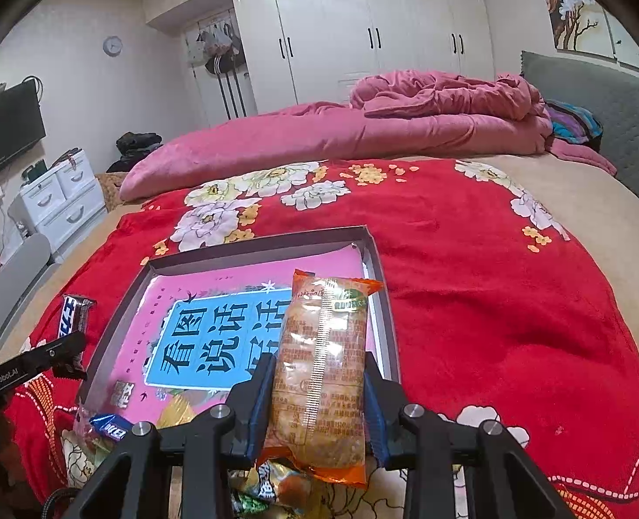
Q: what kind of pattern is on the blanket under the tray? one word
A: floral
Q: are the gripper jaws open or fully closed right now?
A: open, around a packet
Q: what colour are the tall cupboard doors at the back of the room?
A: white
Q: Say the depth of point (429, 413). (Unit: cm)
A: 7.0 centimetres.
